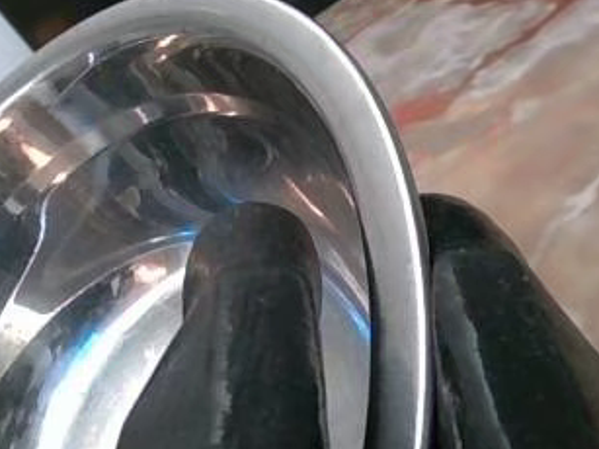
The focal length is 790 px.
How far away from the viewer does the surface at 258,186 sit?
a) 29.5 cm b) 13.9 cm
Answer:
b)
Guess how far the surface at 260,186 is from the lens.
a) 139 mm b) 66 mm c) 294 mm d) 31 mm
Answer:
a)
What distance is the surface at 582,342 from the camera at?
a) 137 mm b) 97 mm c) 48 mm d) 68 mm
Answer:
d)
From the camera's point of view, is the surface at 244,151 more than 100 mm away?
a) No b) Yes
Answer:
b)
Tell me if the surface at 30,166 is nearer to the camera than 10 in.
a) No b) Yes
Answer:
b)
